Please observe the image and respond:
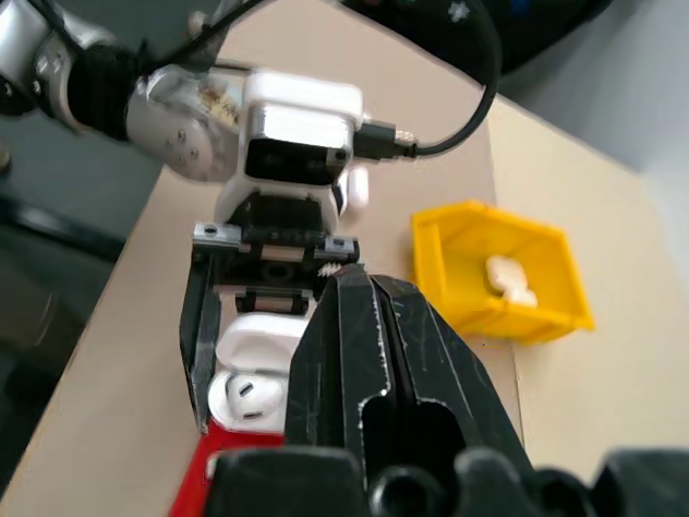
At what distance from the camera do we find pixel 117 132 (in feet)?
0.93

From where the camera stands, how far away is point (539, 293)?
484 mm

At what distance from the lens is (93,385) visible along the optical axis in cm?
28.1

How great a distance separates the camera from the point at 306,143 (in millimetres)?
161

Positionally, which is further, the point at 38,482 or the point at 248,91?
the point at 38,482

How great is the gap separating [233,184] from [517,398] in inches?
14.76

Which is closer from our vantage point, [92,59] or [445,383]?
[445,383]

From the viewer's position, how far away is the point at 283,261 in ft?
0.63

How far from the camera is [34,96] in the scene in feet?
0.88

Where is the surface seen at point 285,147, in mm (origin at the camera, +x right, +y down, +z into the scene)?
(-23, -42, 163)

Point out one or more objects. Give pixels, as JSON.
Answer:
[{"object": "earbud", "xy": [243, 392]}]

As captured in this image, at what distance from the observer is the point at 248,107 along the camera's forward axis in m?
0.16

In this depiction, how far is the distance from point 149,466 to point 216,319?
0.17 meters

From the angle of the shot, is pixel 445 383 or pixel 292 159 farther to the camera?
pixel 292 159

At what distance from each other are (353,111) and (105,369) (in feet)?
0.80

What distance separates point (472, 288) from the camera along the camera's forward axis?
474mm

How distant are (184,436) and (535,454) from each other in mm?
326

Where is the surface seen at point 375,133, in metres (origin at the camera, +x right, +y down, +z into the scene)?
(0.014, -0.058, 0.201)
